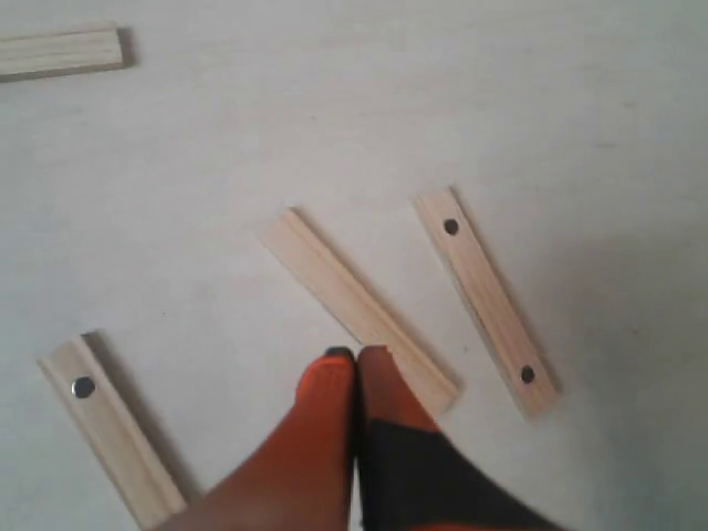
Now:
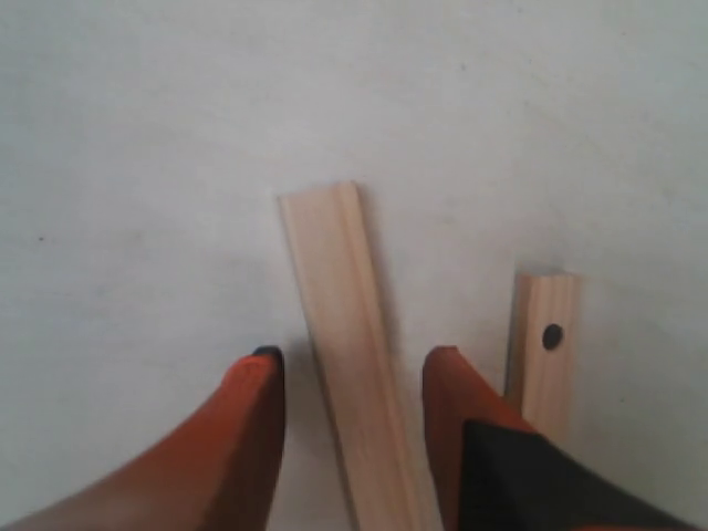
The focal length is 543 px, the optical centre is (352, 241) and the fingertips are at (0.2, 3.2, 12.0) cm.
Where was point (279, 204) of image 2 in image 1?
[260, 240]
